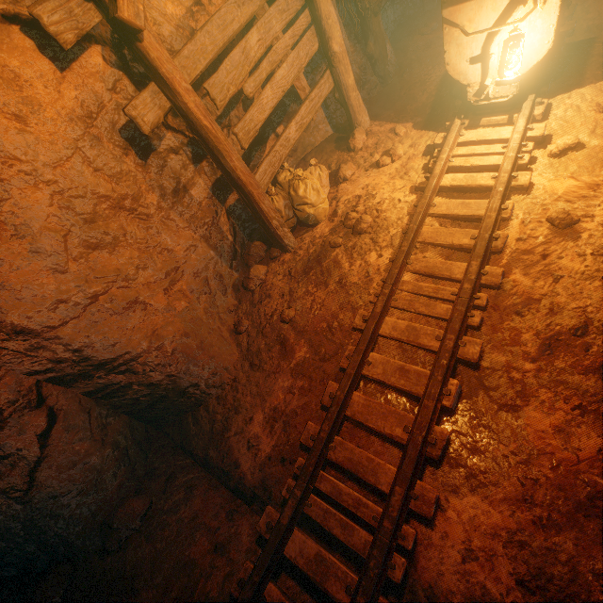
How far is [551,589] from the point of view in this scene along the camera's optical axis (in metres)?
1.81

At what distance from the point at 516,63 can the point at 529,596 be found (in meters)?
4.45

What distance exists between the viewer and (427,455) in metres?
2.34

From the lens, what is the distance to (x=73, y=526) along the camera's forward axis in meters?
2.78

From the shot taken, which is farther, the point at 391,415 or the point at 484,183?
the point at 484,183

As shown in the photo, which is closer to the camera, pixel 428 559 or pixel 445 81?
pixel 428 559

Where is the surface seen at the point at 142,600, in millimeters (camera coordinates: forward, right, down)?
(2477, -1304, 2457)

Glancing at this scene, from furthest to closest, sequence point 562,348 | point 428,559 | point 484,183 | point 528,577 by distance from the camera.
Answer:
point 484,183
point 562,348
point 428,559
point 528,577

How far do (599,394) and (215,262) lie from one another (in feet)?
13.1

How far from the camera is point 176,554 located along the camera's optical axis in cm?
267

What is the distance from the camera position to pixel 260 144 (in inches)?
171

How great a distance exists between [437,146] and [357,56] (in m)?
2.42

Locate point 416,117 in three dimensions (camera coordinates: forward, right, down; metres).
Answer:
(4.75, 1.82, -2.90)

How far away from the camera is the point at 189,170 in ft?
11.9

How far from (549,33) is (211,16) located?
10.7ft

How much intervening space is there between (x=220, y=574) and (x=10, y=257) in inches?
119

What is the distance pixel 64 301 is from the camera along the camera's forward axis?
2578 mm

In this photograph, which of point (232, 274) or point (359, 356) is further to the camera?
point (232, 274)

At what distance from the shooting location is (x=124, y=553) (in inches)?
109

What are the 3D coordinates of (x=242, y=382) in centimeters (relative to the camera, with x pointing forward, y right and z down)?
(352, -69, 94)

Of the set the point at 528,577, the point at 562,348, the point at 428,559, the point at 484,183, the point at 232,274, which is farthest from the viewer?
the point at 232,274

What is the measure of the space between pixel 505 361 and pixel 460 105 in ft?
12.2

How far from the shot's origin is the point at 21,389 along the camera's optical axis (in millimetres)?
2523
